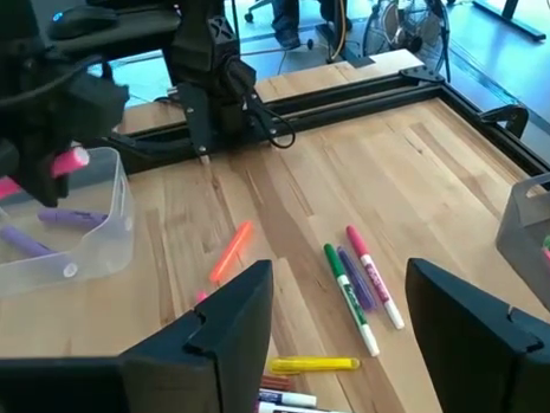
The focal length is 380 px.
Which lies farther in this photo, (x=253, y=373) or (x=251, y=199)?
(x=251, y=199)

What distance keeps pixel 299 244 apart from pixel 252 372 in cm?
38.0

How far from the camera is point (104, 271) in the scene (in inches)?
17.71

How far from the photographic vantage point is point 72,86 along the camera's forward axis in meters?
0.319

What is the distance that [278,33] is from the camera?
2835 mm

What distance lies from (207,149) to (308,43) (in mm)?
2500

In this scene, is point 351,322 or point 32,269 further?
point 32,269

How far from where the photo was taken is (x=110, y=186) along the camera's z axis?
0.552m

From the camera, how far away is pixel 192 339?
0.208 ft

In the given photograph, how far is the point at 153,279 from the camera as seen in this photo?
0.443 meters

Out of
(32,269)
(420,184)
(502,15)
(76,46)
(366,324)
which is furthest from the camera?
(502,15)

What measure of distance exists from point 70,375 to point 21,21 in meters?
0.346

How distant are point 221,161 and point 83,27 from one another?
43.8 cm

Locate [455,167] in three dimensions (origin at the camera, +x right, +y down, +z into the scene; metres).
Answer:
(0.260, -0.056, 0.527)

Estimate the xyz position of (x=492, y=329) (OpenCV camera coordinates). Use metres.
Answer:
(0.037, 0.021, 0.062)

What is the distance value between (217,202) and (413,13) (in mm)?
2056

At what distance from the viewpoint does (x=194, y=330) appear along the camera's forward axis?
66mm

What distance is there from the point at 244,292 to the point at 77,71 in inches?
12.37

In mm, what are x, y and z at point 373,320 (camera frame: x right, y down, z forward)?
(101, 116, 383)

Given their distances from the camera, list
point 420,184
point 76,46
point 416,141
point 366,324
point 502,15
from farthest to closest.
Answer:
point 502,15
point 76,46
point 416,141
point 420,184
point 366,324

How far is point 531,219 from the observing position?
43.6 centimetres

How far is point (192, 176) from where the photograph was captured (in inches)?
22.07

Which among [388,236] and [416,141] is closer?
[388,236]
